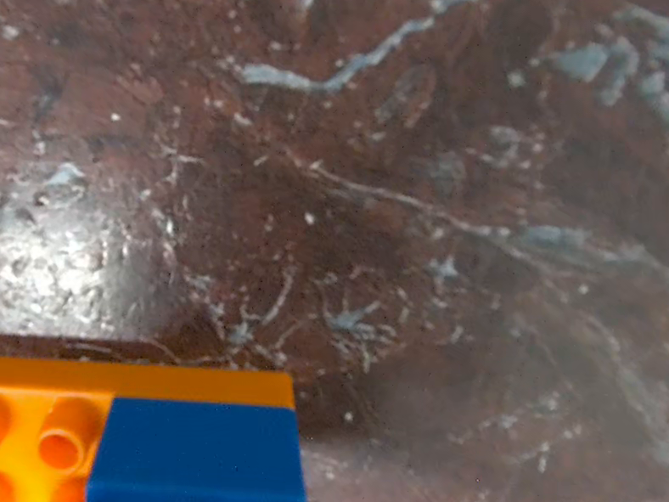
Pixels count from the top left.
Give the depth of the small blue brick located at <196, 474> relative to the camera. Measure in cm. 8.5 centimeters.
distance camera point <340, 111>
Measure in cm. 9.3 centimeters.
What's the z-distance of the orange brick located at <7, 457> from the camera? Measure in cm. 9.5 centimeters.
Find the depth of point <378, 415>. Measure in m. 0.116 meters.
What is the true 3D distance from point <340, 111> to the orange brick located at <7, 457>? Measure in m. 0.082 meters.
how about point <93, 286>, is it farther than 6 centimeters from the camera Yes.
